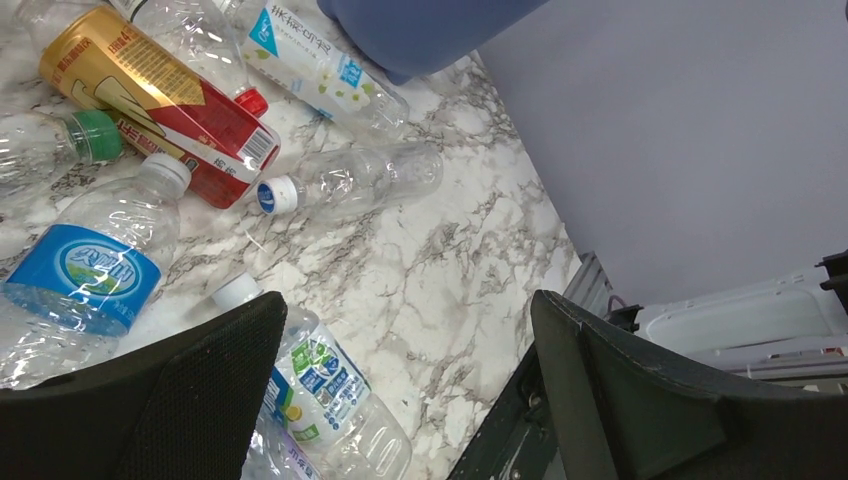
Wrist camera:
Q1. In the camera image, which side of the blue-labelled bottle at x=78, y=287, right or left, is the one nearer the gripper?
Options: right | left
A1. right

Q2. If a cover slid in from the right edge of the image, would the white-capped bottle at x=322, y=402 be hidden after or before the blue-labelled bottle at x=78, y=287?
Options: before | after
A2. before

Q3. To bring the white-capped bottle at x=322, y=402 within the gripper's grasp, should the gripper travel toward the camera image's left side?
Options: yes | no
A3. yes

